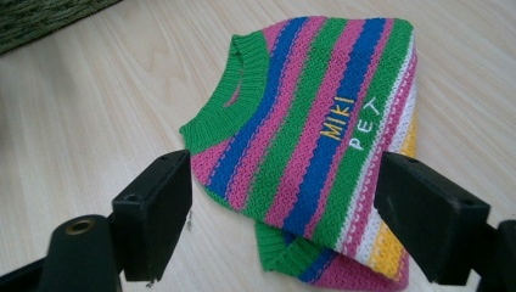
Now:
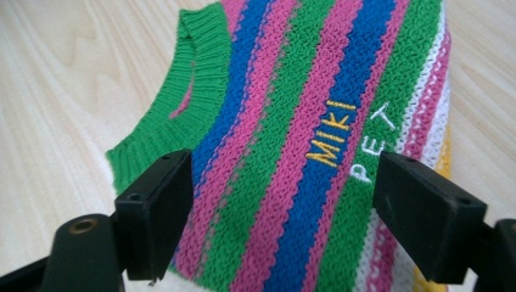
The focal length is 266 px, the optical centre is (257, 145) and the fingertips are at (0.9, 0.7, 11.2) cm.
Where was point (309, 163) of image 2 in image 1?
[321, 138]
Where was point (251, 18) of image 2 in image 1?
[283, 42]
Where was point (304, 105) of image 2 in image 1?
[319, 99]
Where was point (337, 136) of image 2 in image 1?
[341, 120]
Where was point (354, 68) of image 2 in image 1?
[353, 76]
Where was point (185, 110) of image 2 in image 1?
[235, 102]
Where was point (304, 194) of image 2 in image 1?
[318, 157]
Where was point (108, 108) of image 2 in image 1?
[178, 100]
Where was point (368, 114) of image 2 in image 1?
[362, 105]
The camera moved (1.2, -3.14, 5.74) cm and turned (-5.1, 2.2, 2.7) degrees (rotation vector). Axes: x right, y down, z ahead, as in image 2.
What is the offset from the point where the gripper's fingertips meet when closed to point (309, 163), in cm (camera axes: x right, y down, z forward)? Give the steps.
In image 1: (321, 138)
Lens distortion: small
With the camera's turn undone = (321, 138) rotated by (5.1, -2.2, -2.7) degrees = (310, 112)
Disparity in y = 112 - 163 = -51 px
Pixels from centre = 112 - 145 = -33 px
Depth = (focal length * move down - pixels from centre * move ahead) / disparity = (266 * (-3.14) - (-33) * 5.74) / (-51) = (-835.24 - (-189.42)) / (-51) = -645.82 / (-51) = 12.7 cm
Right of the camera = (x - centre x) * depth / focal length = (309 - 257) * 12.7 / 266 = 2.5 cm
Down from the camera = (y - centre y) * depth / focal length = (163 - 145) * 12.7 / 266 = 0.9 cm
From the fingertips = (right, down, depth) - fingertips = (2.5, 0.9, 12.7) - (0.9, 0.7, 11.2) = (1.6, 0.2, 1.5) cm
Between the fingers? maybe
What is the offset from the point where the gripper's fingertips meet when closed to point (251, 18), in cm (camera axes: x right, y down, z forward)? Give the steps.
In image 1: (283, 42)
Lens distortion: small
With the camera's turn undone = (283, 42) rotated by (5.1, -2.2, -2.7) degrees = (268, 13)
Disparity in x = 268 - 251 = 17 px
Pixels from centre = 268 - 257 = 11 px
Depth = (focal length * move right - pixels from centre * move ahead) / disparity = (266 * 1.2 - 11 * 5.74) / 17 = (319.2 - 63.14) / 17 = 256.06 / 17 = 15.1 cm
Right of the camera = (x - centre x) * depth / focal length = (251 - 257) * 15.1 / 266 = -0.3 cm
Down from the camera = (y - centre y) * depth / focal length = (18 - 145) * 15.1 / 266 = -7.2 cm
From the fingertips = (right, down, depth) - fingertips = (-0.3, -7.2, 15.1) - (0.9, 0.7, 11.2) = (-1.2, -7.9, 3.9) cm
Between the fingers? no
